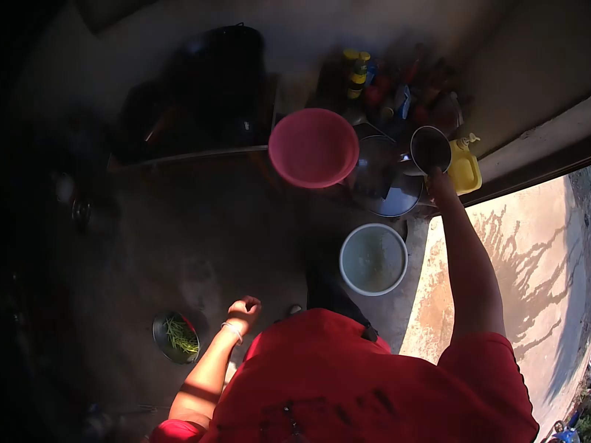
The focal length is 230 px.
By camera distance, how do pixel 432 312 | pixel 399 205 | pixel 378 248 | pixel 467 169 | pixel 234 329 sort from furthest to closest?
pixel 432 312
pixel 378 248
pixel 399 205
pixel 467 169
pixel 234 329

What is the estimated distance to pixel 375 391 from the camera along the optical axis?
168 mm

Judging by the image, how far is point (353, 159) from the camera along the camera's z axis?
68.6 cm

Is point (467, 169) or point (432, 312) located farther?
point (432, 312)

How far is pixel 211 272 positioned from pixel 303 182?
97.5 centimetres

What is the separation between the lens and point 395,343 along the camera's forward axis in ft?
4.036

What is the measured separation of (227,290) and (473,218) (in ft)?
6.599

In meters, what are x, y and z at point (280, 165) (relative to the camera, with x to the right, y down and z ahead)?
(-0.050, -0.169, 0.680)

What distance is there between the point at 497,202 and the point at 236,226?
7.455 feet

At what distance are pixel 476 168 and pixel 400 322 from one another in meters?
1.136

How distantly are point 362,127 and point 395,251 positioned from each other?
0.610m

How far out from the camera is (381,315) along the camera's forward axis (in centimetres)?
127.7

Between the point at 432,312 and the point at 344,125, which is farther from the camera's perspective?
the point at 432,312

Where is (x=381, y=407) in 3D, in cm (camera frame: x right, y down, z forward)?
(7.3, 17.6, 14.9)

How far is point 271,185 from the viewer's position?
159.9 centimetres

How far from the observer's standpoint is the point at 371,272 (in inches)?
40.30

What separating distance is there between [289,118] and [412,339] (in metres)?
1.498

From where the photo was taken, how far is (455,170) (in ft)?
1.868

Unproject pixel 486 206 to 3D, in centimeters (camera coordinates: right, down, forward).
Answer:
(166.2, -14.7, 147.3)

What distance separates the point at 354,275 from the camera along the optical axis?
3.326 feet

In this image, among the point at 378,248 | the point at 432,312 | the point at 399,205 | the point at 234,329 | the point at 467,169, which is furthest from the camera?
the point at 432,312

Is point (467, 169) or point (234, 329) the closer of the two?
point (234, 329)

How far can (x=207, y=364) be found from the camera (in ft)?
1.160
